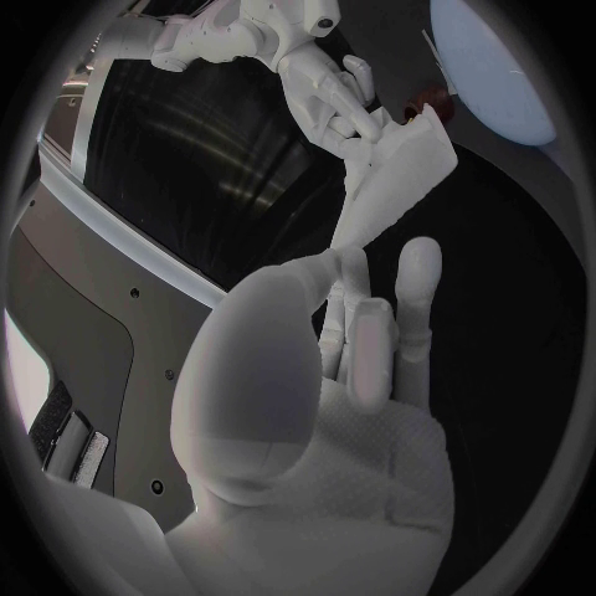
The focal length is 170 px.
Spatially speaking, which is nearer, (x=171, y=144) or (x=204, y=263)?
(x=171, y=144)

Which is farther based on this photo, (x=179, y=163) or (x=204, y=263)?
(x=204, y=263)

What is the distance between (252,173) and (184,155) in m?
0.47

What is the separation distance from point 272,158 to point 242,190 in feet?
0.86

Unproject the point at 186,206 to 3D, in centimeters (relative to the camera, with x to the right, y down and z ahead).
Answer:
(-80.6, -52.7, 97.7)

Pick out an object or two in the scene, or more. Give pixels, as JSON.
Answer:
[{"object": "mask", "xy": [401, 173]}, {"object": "balloon", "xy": [497, 68]}]

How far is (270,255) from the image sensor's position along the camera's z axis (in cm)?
130.2

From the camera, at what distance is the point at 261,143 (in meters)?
0.86

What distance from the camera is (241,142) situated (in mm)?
816

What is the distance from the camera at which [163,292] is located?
40.63 inches

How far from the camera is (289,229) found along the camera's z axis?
1.17 metres

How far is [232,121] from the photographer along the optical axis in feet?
2.37

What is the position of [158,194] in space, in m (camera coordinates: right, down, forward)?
(-1.007, -0.596, 0.859)

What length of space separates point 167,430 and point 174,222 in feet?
3.80

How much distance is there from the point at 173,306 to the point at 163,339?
232 mm

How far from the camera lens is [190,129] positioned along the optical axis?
68.3 centimetres

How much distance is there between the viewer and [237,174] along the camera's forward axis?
93.8 cm

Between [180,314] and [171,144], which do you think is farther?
[180,314]
